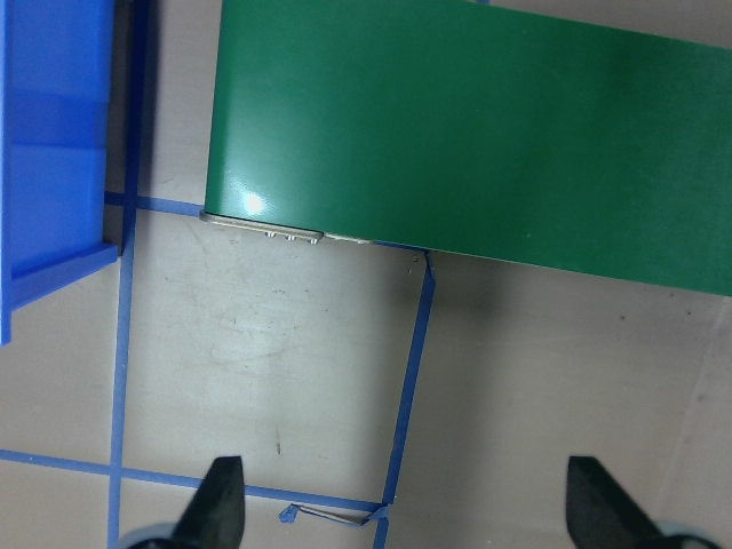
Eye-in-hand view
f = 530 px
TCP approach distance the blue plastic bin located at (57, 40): 6.7in
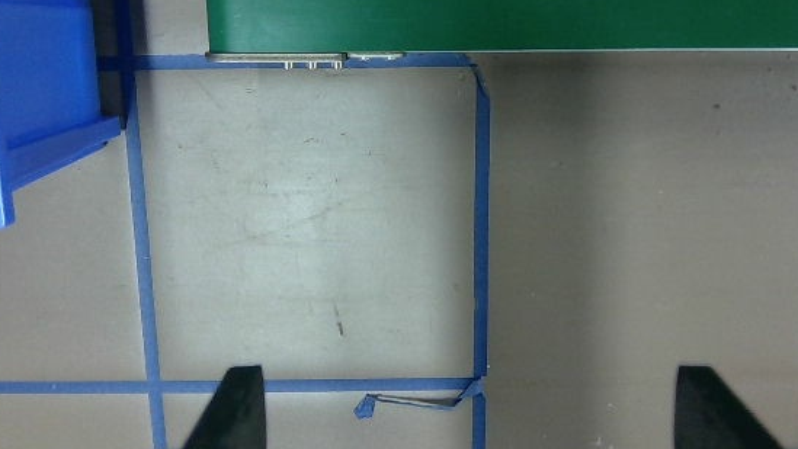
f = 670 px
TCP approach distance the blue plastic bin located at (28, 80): 8.3in
